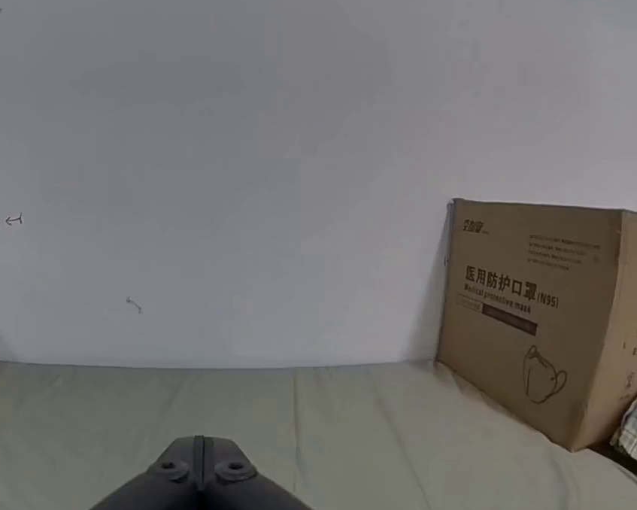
I'd like the distance from the camera to the spot at pixel (186, 308). A rough figure will do. -> Around 108 cm.
Estimate depth: the spot at pixel (24, 15). A rough figure will do. -> Roughly 84 cm.
In three-dimensional space, how far apart are the spot at pixel (112, 63) and the spot at pixel (186, 308)? A rough figure will do. -> Approximately 69 cm.
What's the range from the camera to the spot at pixel (414, 42)? A rough figure will do. -> It's about 120 cm away.
Can you estimate how far the spot at pixel (414, 42) is from the spot at pixel (24, 15)? A rough figure will do. -> They're about 113 cm apart.
Find the depth of the spot at pixel (273, 154). A rough figure will do. -> Looks like 111 cm.
Please report the distance between the lens and the spot at pixel (113, 165). A rough figure will do. -> Depth: 98 cm.
